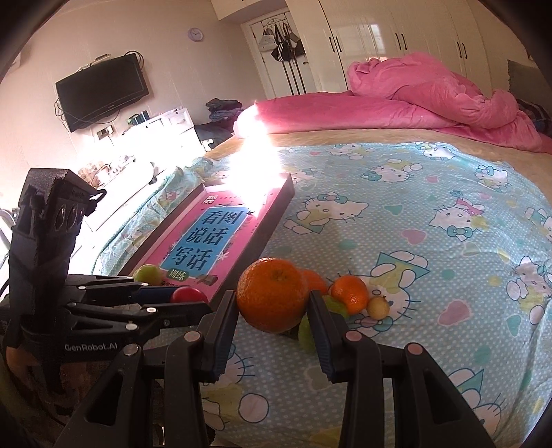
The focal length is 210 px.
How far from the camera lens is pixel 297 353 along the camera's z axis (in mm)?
173

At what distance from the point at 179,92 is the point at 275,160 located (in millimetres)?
1908

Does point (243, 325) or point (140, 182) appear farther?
point (140, 182)

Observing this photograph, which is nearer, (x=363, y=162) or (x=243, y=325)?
(x=243, y=325)

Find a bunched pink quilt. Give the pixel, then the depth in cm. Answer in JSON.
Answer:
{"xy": [413, 92], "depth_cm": 47.6}

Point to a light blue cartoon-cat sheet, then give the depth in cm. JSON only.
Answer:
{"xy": [431, 241], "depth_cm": 21.0}

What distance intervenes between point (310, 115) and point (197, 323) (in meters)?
0.791

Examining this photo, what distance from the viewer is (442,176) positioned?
290 millimetres

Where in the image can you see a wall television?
(101,89)

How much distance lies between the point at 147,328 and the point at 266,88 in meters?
3.725

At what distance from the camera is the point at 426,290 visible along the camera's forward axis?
171mm

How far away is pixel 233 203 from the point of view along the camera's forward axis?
402 mm

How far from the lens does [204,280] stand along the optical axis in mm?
266

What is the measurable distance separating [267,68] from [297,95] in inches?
103.98

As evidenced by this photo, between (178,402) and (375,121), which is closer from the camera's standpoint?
(178,402)

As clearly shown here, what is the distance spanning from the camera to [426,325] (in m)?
0.144

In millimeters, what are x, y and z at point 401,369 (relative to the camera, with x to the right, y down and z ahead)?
(49, 49, 60)

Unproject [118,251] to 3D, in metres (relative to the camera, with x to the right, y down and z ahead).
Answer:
(-0.370, 0.024, 0.405)

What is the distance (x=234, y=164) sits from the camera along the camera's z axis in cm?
58.6

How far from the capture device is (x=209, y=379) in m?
0.064
